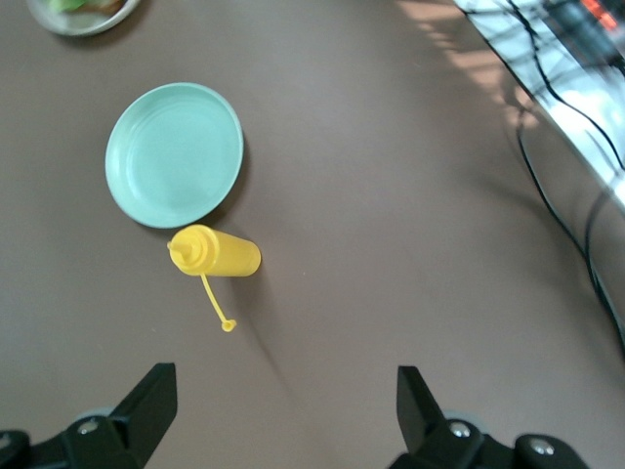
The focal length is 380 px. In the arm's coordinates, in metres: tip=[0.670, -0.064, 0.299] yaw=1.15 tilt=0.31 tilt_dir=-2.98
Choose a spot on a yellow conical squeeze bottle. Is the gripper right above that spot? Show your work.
Yellow conical squeeze bottle: pixel (202, 251)
Where the gripper would land: (347, 319)
Gap right in the picture ≈ -0.119 m
Gap up in the picture ≈ 0.072 m
Picture right, in the arm's axes = (cos(yaw), sin(yaw)) = (cos(1.15), sin(1.15)) = (0.408, 0.913)
Picture up, in the arm's axes = (-sin(yaw), cos(yaw)) = (-0.913, 0.408)
Move = gap right × picture right + gap up × picture up = -0.119 × (0.408, 0.913) + 0.072 × (-0.913, 0.408) = (-0.114, -0.079) m
Goal = tip + move = (0.670, -0.064) + (-0.114, -0.079) = (0.556, -0.143) m
Distance to move = √((-0.114)² + (-0.079)²) = 0.139 m
Lined up (within 0.02 m)? 0.139 ≥ 0.02, so no
